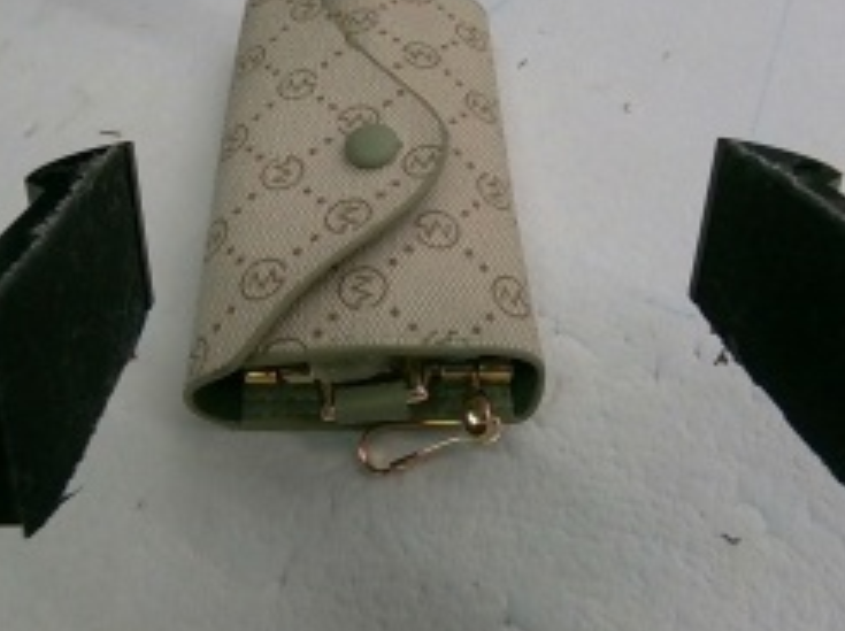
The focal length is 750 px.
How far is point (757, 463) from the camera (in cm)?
13.3
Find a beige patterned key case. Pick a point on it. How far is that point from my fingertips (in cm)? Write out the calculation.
Where the fingertips would meet: pixel (420, 270), depth ≈ 11.2 cm
Beige patterned key case: pixel (363, 322), depth ≈ 12.5 cm
Forward = object depth − fingertip depth = 12.5 − 11.2 = 1.3 cm
Right of the fingertips ≈ -0.8 cm
Down from the fingertips ≈ 0.9 cm
Distance = √(forward² + right² + down²) = √(1.3² + (-0.8)² + 0.9²) = 1.8 cm
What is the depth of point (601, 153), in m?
0.178
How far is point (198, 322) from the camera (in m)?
0.129
